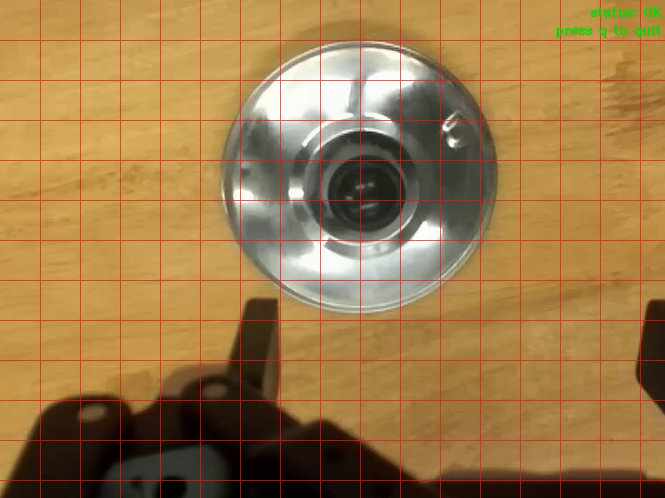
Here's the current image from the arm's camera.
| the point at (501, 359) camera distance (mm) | 259 |
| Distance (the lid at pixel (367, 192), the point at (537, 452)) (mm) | 132 |
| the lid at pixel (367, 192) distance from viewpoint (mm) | 221 |
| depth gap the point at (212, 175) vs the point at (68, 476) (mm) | 145 |
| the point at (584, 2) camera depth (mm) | 223 |
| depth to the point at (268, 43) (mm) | 225 |
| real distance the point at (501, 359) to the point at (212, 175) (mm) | 129 |
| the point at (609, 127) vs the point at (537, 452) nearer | point at (609, 127) |
